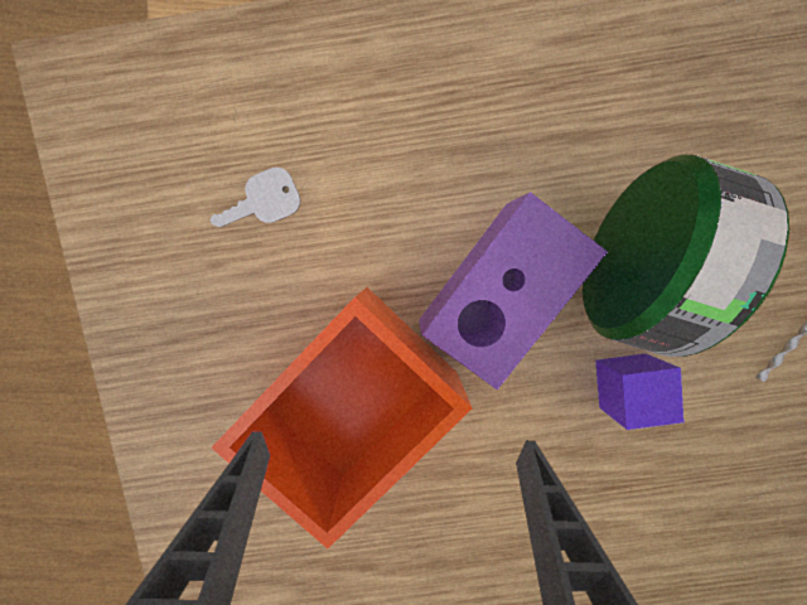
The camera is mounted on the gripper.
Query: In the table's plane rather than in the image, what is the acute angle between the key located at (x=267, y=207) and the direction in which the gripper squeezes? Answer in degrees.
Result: 24
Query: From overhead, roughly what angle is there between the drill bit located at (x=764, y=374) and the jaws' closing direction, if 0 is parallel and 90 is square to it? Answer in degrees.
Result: 54
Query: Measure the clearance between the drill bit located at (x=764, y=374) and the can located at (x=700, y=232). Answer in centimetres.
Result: 8.5
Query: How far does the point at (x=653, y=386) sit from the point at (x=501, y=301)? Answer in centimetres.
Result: 9.4
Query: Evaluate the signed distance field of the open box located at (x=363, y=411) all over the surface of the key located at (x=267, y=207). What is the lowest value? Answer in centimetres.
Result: 5.7
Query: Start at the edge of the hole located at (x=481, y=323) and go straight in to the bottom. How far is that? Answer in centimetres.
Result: 3.3
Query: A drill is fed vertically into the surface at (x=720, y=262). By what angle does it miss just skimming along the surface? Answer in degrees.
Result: 86
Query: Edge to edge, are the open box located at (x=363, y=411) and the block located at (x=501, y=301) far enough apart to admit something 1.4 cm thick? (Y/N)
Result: N.
